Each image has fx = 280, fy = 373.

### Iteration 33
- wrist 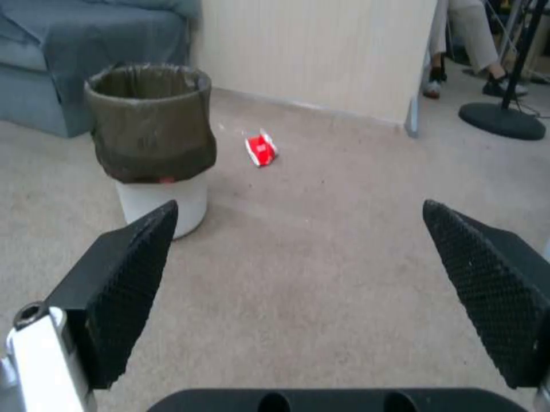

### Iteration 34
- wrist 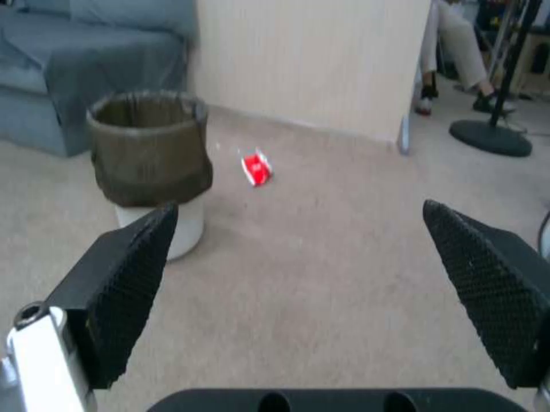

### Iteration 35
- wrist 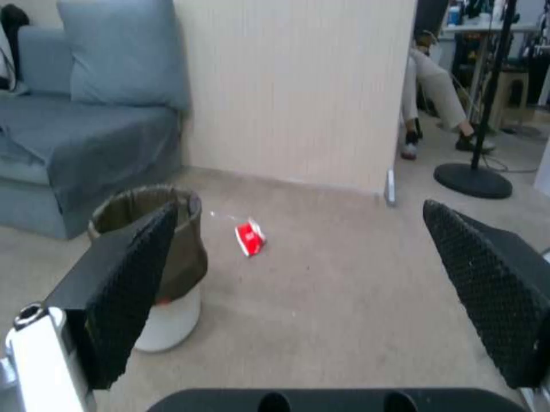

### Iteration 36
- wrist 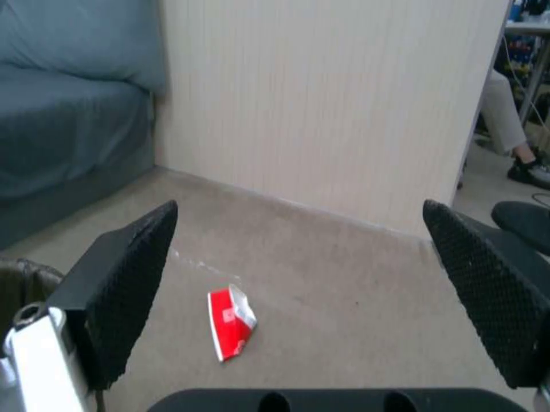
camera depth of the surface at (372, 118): 97cm
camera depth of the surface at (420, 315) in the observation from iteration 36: 77cm
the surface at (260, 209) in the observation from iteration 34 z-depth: 87cm
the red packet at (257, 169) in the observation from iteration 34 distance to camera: 102cm
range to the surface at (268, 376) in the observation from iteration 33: 43cm
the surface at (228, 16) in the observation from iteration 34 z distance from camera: 144cm
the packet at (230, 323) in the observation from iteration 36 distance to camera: 63cm
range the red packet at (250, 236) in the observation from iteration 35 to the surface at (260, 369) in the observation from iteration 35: 47cm
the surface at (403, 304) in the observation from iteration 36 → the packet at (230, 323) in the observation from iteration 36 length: 49cm
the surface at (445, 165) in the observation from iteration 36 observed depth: 96cm
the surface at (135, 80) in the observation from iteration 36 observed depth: 106cm
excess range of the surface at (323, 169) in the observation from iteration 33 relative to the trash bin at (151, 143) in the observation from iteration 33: 44cm
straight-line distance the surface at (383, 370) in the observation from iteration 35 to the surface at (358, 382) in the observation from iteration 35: 7cm
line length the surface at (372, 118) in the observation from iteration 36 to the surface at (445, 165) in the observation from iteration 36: 28cm
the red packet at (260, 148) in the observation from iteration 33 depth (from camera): 100cm
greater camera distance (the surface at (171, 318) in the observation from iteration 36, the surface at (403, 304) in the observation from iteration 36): The surface at (403, 304) in the observation from iteration 36
